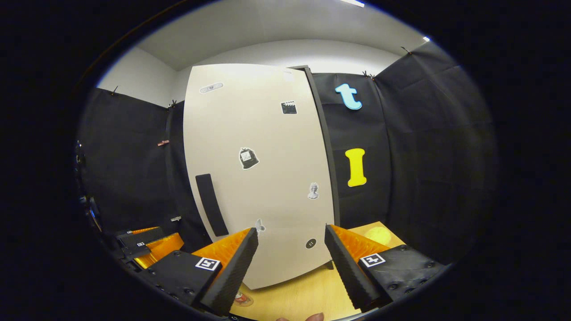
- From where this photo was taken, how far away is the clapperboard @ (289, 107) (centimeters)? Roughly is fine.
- 31 centimetres
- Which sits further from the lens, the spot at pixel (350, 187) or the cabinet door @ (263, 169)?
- the spot at pixel (350, 187)
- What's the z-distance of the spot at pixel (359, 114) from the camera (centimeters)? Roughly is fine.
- 82 centimetres
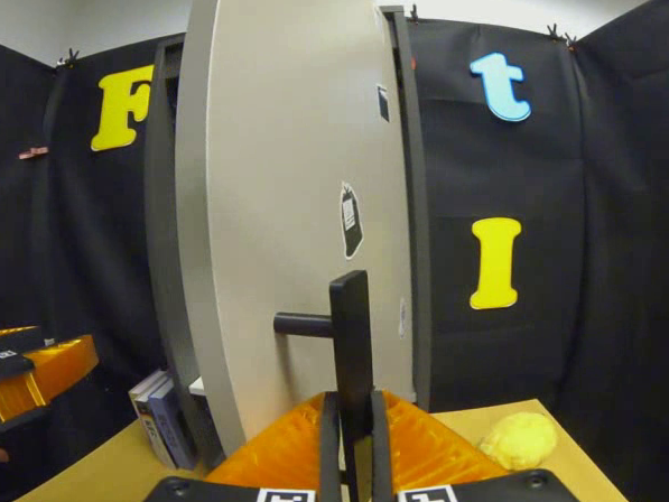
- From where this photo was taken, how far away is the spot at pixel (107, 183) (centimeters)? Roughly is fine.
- 87 centimetres
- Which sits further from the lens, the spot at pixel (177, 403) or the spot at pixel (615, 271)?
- the spot at pixel (615, 271)
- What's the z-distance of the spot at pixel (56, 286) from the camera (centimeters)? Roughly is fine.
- 84 centimetres
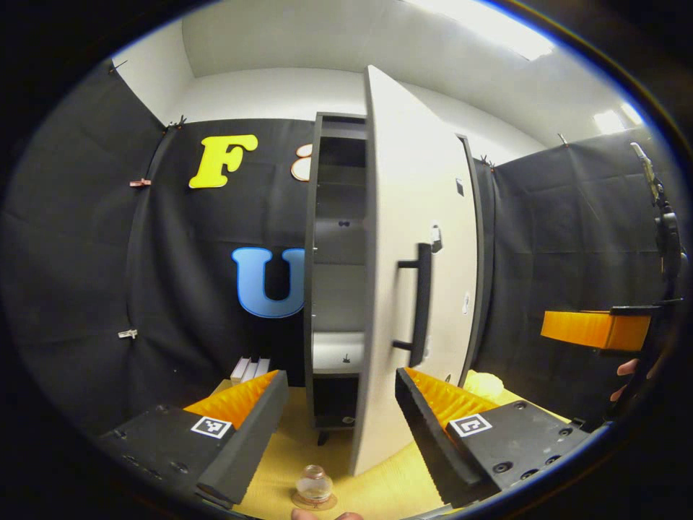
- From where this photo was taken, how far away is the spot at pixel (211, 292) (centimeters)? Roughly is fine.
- 79 centimetres
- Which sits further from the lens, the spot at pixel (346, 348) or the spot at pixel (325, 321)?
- the spot at pixel (325, 321)
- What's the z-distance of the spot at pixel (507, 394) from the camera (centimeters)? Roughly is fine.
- 61 centimetres
